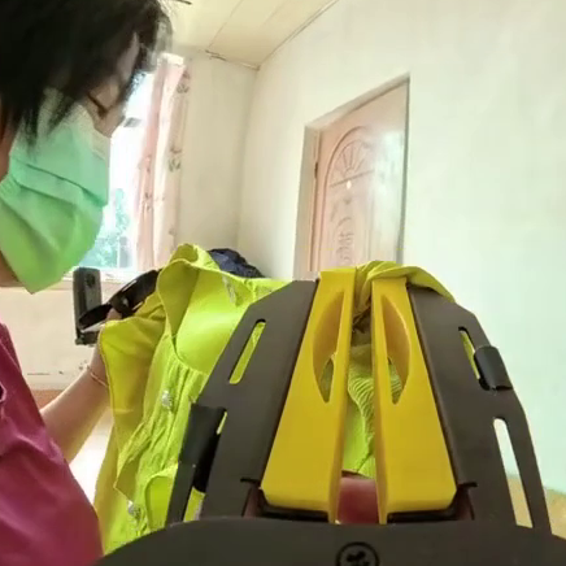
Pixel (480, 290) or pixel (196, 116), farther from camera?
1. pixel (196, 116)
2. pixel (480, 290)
1. pixel (196, 116)
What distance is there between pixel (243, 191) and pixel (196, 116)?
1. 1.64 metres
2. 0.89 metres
2. 0.89 metres
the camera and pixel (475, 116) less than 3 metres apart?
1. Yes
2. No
1. Yes
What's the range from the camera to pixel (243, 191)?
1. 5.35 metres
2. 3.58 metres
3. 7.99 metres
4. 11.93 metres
2. 3.58 metres
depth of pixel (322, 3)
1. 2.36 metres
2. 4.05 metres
1. 2.36 metres
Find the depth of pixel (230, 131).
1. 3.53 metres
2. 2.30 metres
1. 3.53 metres
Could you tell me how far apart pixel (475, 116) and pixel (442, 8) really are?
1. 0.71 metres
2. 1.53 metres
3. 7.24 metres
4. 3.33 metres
1. 0.71 metres
